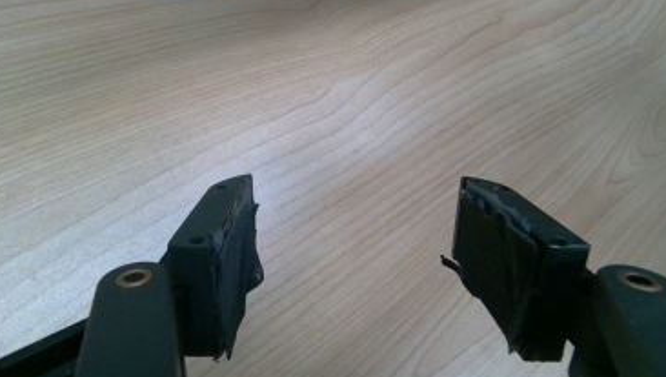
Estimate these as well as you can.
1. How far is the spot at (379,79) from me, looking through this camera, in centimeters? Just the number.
21.6
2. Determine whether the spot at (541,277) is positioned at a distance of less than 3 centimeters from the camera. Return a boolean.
false
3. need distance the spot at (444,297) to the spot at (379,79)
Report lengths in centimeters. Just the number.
11.7
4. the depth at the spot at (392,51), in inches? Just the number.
9.0
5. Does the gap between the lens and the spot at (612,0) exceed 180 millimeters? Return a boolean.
true
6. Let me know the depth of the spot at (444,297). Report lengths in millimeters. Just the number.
179
